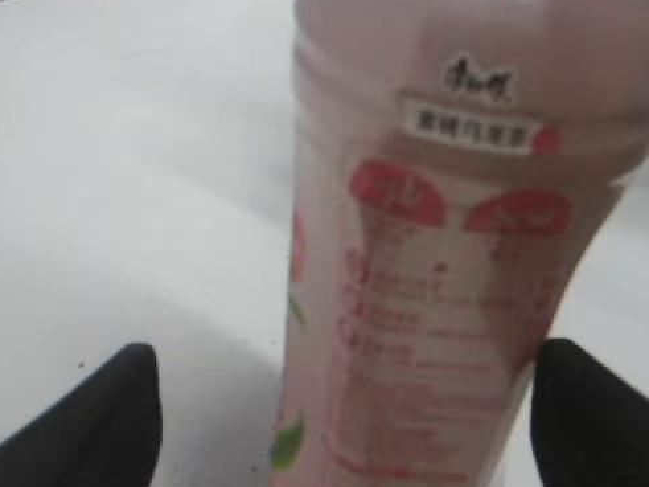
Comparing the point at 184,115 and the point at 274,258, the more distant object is the point at 184,115.
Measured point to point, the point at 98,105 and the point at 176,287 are 162mm apart.
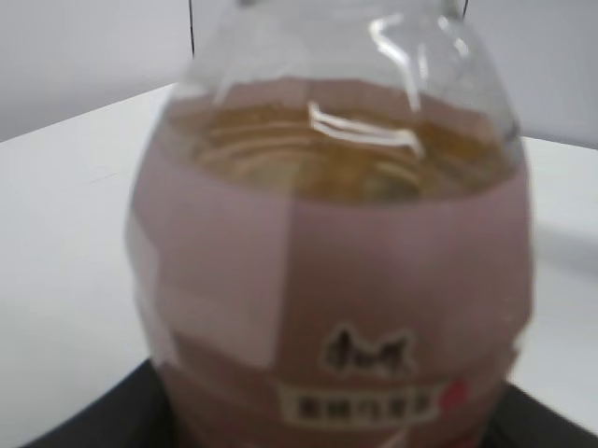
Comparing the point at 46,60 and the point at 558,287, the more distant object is the point at 46,60.
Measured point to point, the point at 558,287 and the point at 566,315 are 28mm apart.
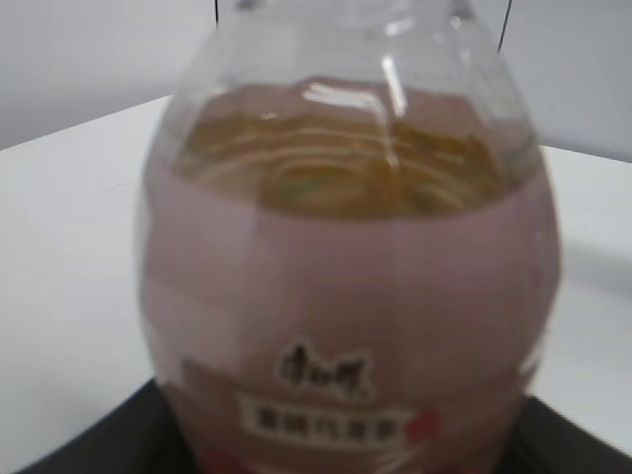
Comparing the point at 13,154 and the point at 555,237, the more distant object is the point at 13,154.
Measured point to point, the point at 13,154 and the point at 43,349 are 276mm apart.
